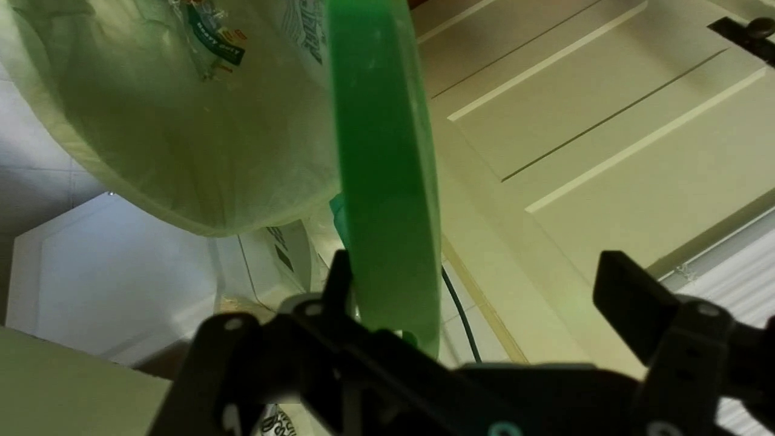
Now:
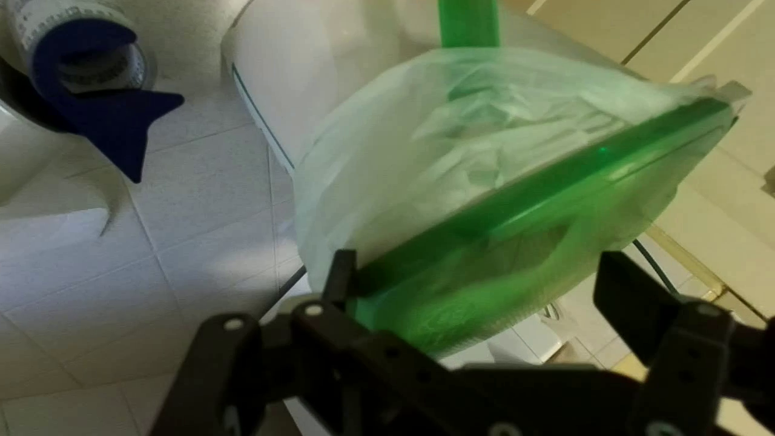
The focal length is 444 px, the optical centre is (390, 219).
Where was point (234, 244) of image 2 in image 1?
[21, 113]
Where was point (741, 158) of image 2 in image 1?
[587, 274]
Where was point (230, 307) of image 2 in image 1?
[7, 197]
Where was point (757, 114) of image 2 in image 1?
[607, 241]
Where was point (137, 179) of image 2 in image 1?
out of view
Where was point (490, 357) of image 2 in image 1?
[215, 287]
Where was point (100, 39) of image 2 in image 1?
out of view
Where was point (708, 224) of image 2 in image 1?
[535, 313]
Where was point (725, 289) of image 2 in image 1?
hidden
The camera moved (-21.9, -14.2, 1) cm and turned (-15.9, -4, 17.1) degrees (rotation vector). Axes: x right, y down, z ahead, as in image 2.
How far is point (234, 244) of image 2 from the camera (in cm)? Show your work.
Match in image 1: (21, 113)
Lens distortion: small
Corrected for the turn = (21, 113) rotated by (15.9, 4, -17.1) degrees = (14, 99)
Disparity in x = 14 - 234 = -220 px
Pixels from centre = 14 - 390 = -376 px
Depth = (focal length * move right - pixels from centre * move ahead) / disparity = (444 * (-21.9) - (-376) * 1) / (-220) = (-9723.6 - (-376)) / (-220) = -9347.6 / (-220) = 42.5 cm
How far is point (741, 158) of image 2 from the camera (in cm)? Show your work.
Match in image 1: (587, 274)
Lens distortion: small
Corrected for the turn = (587, 274) rotated by (15.9, 4, -17.1) degrees = (619, 82)
Disparity in x = 619 - 741 = -122 px
Pixels from centre = 619 - 390 = 229 px
Depth = (focal length * move right - pixels from centre * move ahead) / disparity = (444 * (-21.9) - 229 * 1) / (-122) = (-9723.6 - 229) / (-122) = -9952.6 / (-122) = 81.6 cm
